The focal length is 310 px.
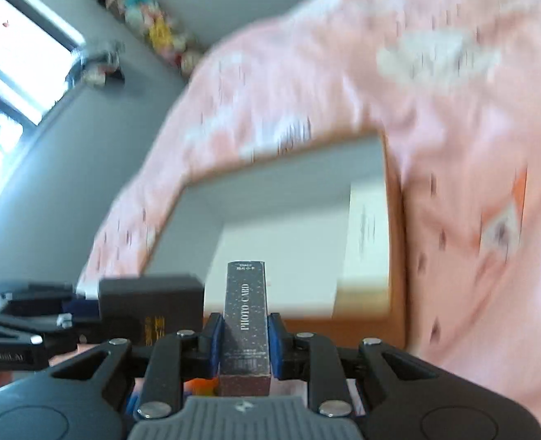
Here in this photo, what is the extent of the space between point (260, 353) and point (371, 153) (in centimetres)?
31.0

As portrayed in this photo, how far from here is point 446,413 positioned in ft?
0.155

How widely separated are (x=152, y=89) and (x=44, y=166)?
0.937m

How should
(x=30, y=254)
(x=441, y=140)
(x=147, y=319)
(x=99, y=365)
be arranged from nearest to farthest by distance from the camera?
(x=99, y=365), (x=147, y=319), (x=441, y=140), (x=30, y=254)

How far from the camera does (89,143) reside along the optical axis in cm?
145.7

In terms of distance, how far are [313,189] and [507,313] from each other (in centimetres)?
30.4

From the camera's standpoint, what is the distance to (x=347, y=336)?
0.258m

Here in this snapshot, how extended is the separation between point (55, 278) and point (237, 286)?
1.508 m

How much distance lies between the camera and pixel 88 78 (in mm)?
1431

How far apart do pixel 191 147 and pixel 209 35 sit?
1680 millimetres

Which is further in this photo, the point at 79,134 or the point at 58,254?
the point at 79,134

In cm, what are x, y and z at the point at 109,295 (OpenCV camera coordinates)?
(-9.8, 4.5, 16.4)

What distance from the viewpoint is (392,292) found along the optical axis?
0.227 metres

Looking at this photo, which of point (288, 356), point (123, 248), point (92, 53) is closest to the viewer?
point (288, 356)

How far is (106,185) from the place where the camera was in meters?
1.526

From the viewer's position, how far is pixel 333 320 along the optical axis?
23.9 cm

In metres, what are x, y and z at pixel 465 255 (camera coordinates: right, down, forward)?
(0.201, 0.032, 0.266)

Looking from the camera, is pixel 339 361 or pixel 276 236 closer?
pixel 339 361

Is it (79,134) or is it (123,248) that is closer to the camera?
(123,248)

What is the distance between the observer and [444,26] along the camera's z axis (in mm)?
422

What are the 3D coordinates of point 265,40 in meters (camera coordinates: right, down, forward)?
(-0.007, -0.609, 0.908)

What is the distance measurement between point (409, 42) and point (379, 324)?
50.0 cm

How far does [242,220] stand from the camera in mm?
516
